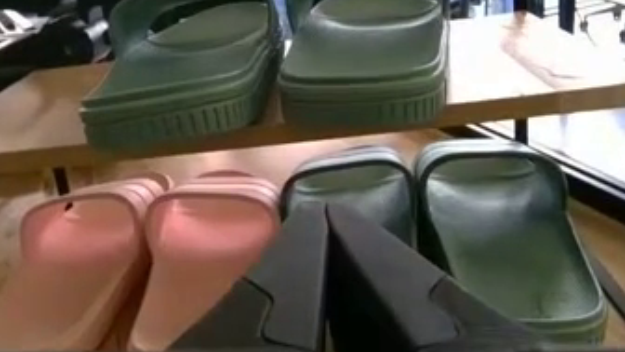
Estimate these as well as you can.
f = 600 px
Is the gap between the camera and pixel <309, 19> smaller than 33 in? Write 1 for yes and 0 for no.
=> 1
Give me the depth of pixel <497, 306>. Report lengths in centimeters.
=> Looks like 36.3 cm.
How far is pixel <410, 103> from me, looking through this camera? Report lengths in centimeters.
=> Estimated at 29.2 cm.
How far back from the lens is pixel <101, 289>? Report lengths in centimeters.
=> Depth: 39.5 cm.
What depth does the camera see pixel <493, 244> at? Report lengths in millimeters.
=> Somewhere near 417 mm.
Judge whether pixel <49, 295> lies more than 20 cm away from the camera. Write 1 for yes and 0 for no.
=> 1
